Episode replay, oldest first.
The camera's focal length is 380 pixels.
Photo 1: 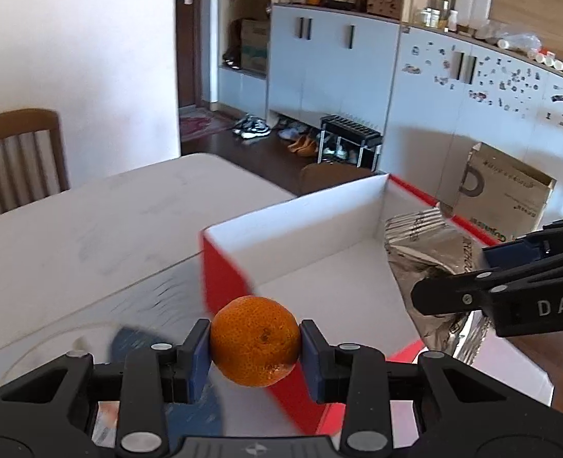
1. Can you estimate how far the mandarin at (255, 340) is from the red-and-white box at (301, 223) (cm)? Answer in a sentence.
That's roughly 30.8 cm.
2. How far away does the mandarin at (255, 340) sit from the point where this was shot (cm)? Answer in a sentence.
That's 12.2 cm.
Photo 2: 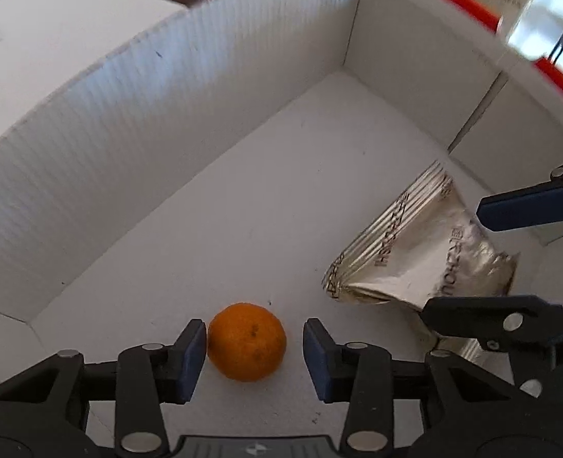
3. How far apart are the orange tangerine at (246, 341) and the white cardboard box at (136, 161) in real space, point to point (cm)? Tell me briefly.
Somewhere around 9.6 cm.
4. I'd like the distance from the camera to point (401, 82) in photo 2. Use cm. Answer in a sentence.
The depth is 22.9 cm.
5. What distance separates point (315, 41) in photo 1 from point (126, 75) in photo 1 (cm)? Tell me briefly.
Best guess: 131.0 cm.
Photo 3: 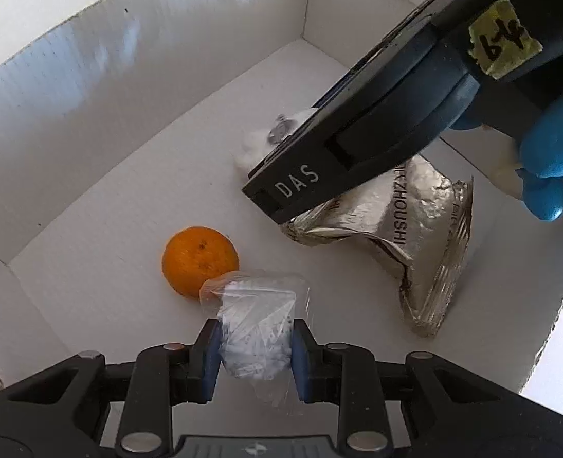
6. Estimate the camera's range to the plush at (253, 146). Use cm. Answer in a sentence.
That's 21.8 cm.
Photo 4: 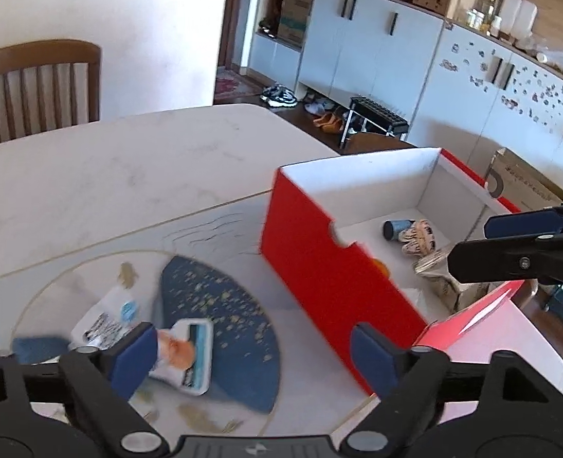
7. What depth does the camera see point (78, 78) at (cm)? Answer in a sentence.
The depth is 91.4 cm.
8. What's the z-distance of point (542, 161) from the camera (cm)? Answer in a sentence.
The camera is 144.7 cm from point (542, 161).
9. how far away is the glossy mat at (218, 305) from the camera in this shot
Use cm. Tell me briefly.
Roughly 33.8 cm from the viewpoint.
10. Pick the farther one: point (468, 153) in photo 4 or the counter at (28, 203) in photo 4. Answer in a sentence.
It's point (468, 153) in photo 4.
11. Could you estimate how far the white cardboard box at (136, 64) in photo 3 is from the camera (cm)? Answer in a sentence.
It's about 17.8 cm away.
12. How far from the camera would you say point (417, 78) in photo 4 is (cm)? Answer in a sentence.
The camera is 182.6 cm from point (417, 78) in photo 4.
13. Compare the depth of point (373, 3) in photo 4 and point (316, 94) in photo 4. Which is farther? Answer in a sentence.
I think point (316, 94) in photo 4.
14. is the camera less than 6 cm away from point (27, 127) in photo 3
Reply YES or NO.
NO
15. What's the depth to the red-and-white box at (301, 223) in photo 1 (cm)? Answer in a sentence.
It's roughly 42.5 cm from the lens.
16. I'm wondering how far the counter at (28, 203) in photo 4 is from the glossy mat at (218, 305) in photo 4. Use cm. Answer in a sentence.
They're about 25.9 cm apart.
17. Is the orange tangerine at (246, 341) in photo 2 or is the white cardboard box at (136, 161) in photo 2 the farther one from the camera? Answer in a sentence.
The farther one is the white cardboard box.
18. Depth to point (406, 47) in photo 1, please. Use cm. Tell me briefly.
Approximately 168.4 cm.
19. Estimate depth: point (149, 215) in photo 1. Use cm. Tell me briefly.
Depth: 52.8 cm.
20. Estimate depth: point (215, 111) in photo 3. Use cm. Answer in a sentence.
I'd estimate 23.0 cm.
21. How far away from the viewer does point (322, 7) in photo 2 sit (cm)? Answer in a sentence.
Point (322, 7) in photo 2 sits about 18.6 cm away.
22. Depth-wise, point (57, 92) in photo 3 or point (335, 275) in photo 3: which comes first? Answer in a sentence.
Point (57, 92) in photo 3 is nearer the lens.
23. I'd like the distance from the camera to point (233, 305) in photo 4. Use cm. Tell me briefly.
Estimated at 34.1 cm.
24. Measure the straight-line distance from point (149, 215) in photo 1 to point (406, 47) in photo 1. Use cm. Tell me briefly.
Somewhere around 165.9 cm.
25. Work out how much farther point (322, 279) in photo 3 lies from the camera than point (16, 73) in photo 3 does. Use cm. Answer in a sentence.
My estimate is 6.9 cm.
